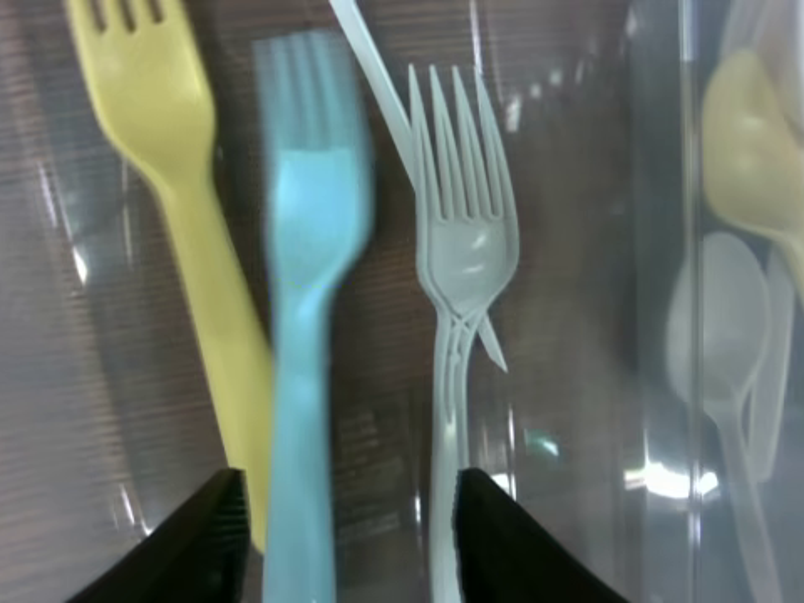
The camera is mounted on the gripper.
**Question:** If the white fork at (468, 225) is nudged a bit to the left in the camera view, does the horizontal gap between it and the white spoon at (732, 277) shrink?
**Answer:** no

**Question:** Reading this image like a line of English text, which would you reach first, the white fork at (468, 225) or the white spoon at (732, 277)?
**Answer:** the white fork

